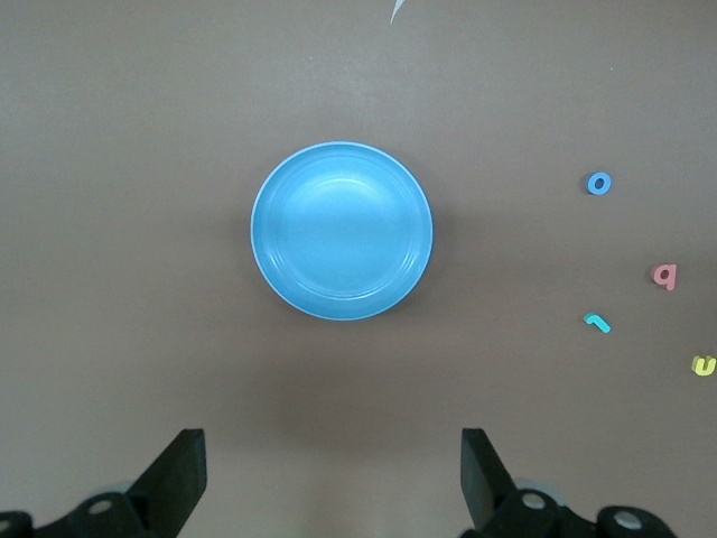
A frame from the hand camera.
From the hand camera, give the blue plate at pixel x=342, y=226's vertical offset from the gripper centerline. Use meters. Roughly is fine. Answer in JSON. Use signs: + is up.
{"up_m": 0.09}

How far ahead along the tool axis is the blue plate from the TCP (meters)? Roughly is fine. Answer in JSON.
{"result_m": 0.33}

